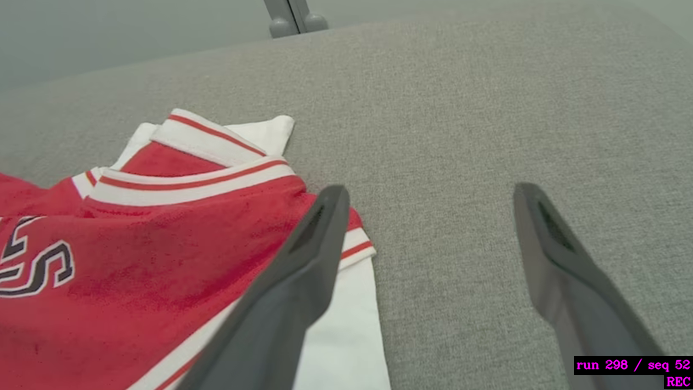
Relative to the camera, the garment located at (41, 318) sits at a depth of 0.237 metres.
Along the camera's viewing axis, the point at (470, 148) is 0.268 metres out.
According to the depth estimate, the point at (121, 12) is 0.793 metres from the camera.
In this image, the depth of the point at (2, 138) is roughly 0.417 metres.
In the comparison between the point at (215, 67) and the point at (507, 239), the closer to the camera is the point at (507, 239).
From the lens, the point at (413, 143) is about 0.283 metres away.
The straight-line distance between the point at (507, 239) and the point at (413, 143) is 0.096 metres.
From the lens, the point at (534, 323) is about 0.192 metres away.
